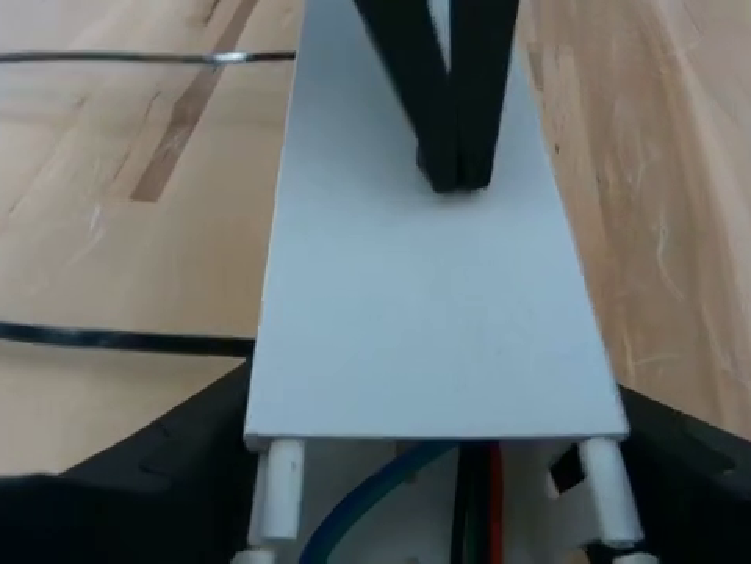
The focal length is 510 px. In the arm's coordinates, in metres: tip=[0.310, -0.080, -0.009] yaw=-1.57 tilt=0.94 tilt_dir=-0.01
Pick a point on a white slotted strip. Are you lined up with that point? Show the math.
White slotted strip: pixel (427, 298)
Spot straight below the gripper: (409, 375)
Gap right in the picture ≈ 0.001 m
Gap up in the picture ≈ 0.002 m
Picture right, in the arm's axes = (cos(yaw), sin(yaw)) = (cos(-1.57), sin(-1.57)) = (0.001, -1.000)
Picture up, in the arm's axes = (-sin(yaw), cos(yaw)) = (1.000, 0.001)
Move = gap right × picture right + gap up × picture up = 0.001 × (0.001, -1.000) + 0.002 × (1.000, 0.001) = (0.002, -0.001) m
Target = tip + move = (0.310, -0.080) + (0.002, -0.001) = (0.312, -0.081) m
Length of the move = √(0.002² + (-0.001)²) = 0.002 m
Lined up (within 0.02 m)? 0.002 < 0.02, so yes
